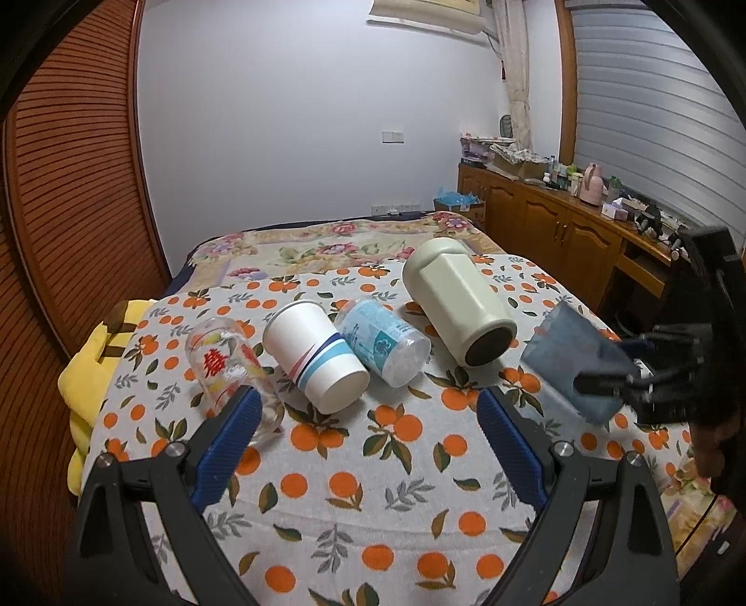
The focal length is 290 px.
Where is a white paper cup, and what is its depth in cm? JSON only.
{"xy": [304, 341], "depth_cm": 22.6}
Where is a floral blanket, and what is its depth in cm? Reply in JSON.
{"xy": [229, 259], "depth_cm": 104.5}
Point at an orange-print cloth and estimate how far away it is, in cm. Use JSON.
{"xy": [390, 497], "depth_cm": 17.3}
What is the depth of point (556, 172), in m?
1.47
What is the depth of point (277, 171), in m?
1.82
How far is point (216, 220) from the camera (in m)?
1.89
